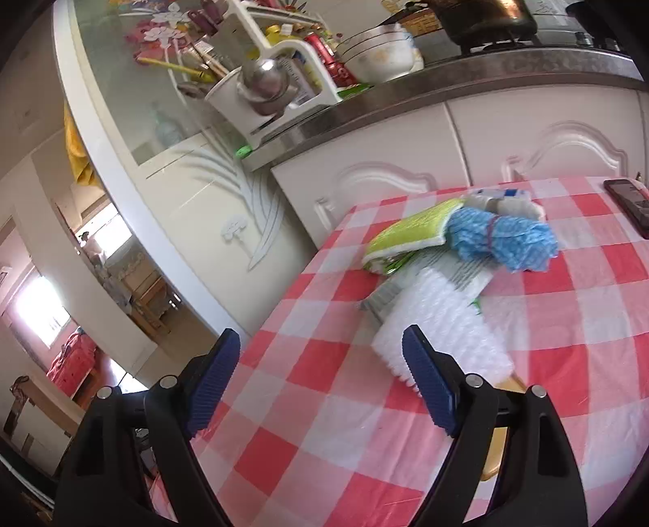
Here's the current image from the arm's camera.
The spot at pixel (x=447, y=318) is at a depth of 14 cm.
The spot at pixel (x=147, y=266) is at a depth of 188 cm.
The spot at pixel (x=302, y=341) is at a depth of 28 cm.
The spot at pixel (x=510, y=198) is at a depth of 18 cm.
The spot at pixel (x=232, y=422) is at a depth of 22 cm.
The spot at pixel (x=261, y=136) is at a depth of 48 cm.
